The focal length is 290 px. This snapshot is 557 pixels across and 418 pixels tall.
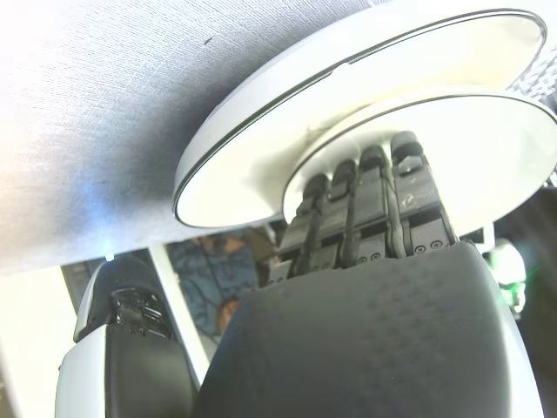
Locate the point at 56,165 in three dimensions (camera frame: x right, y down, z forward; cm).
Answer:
(-9.8, -2.3, 11.4)

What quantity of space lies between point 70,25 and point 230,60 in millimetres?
46

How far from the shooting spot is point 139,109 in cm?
10.4

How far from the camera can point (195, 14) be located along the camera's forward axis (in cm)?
7.9

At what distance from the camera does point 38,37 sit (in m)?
0.07

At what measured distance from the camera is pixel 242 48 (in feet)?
0.32

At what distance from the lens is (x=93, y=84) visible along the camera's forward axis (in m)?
0.09

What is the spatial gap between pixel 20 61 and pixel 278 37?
7.3cm

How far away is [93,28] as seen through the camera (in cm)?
7.1

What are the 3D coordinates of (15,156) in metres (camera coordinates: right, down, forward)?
(-0.102, -0.024, 0.100)

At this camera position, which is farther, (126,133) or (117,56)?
(126,133)

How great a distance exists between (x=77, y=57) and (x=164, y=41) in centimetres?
2.4

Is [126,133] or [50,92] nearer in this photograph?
[50,92]

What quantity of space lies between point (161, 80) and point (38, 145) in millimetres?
51

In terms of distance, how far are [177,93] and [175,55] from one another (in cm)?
1.8

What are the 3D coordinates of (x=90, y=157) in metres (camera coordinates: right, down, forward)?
(-0.086, -0.027, 0.119)

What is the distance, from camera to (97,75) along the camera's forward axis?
84 mm

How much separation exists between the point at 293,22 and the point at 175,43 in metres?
0.04

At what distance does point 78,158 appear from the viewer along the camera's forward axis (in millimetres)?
115

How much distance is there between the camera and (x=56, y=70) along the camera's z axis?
0.253ft
